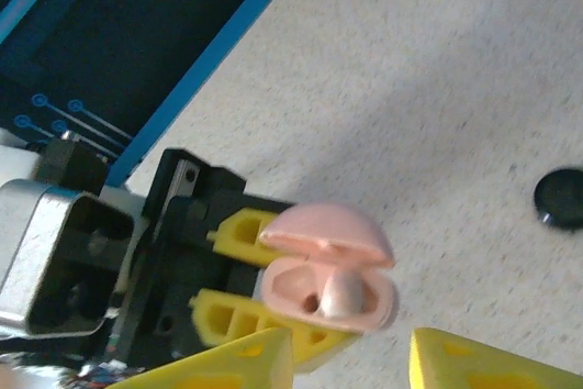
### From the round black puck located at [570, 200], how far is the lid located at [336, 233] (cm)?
~23.8 cm

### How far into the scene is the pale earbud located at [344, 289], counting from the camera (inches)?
I'd estimate 5.3 in.

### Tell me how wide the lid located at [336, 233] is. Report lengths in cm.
It measures about 1.9 cm.

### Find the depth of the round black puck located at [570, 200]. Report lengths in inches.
About 12.0 in from the camera.

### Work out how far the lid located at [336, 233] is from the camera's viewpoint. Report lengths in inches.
Roughly 5.3 in from the viewpoint.

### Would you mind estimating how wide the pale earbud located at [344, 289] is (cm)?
Just about 1.4 cm.

